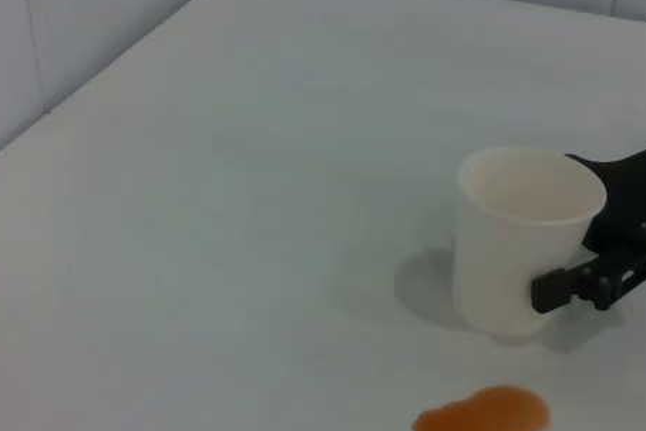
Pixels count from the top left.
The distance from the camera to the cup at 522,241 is 42.3cm.
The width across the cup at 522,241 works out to 6.3cm.
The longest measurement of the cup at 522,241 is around 10.1cm.
